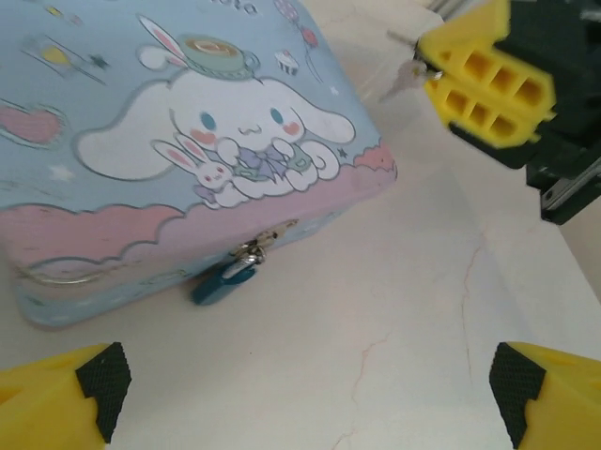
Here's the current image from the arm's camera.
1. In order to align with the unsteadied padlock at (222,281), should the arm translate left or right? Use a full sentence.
With respect to the fingers, the unsteadied padlock at (222,281) is located on the left.
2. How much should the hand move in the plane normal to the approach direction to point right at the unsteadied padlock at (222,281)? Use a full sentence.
To line the gripper up with the unsteadied padlock at (222,281) in its own frame, it should move 4.0cm left and 2.9cm down.
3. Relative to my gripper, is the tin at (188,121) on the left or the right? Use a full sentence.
The tin at (188,121) is positioned to the gripper's left.
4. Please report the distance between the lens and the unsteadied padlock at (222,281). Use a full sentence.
The range from the camera to the unsteadied padlock at (222,281) is 17.3cm.
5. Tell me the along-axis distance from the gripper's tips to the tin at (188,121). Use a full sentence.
Moving straight along its axis, the tool tip reaches the level of the tin at (188,121) after 7.1cm.
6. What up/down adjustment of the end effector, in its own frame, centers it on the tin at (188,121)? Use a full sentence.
The up/down offset of the tin at (188,121) from the tool axis, in the gripper frame, is 4.5cm up.
